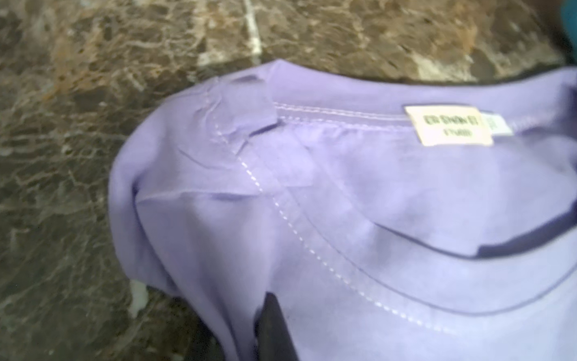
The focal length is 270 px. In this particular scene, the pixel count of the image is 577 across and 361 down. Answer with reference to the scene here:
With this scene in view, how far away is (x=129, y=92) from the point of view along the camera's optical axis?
3.74 inches

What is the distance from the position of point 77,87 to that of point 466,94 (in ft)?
0.56

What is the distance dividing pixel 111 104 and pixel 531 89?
0.650ft

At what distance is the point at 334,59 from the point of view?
12.6 cm

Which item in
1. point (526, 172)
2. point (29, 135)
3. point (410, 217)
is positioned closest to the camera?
point (29, 135)

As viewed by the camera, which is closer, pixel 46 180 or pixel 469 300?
pixel 46 180

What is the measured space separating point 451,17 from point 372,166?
94 mm

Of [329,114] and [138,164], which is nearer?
[138,164]

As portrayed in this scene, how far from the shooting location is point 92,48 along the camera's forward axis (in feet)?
0.30

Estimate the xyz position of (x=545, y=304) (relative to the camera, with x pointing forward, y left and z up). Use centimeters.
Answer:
(12.8, -9.6, -4.3)

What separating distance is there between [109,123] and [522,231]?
0.17 meters

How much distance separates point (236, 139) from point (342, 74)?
0.192 ft

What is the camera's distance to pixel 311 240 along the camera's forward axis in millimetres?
108

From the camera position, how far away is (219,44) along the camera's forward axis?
108 millimetres

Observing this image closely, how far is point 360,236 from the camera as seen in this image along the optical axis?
0.11m

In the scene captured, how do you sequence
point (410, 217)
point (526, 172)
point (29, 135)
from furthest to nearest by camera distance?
point (526, 172), point (410, 217), point (29, 135)

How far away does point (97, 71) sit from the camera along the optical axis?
0.09 meters

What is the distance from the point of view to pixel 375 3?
0.14 meters

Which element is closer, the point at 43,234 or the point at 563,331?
the point at 43,234

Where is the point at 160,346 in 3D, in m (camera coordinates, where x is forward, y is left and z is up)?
(0.096, 0.046, -0.055)

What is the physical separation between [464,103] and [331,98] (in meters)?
0.07

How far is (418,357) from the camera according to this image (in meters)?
0.11

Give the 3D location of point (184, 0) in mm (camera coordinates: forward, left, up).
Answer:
(104, 44, 72)
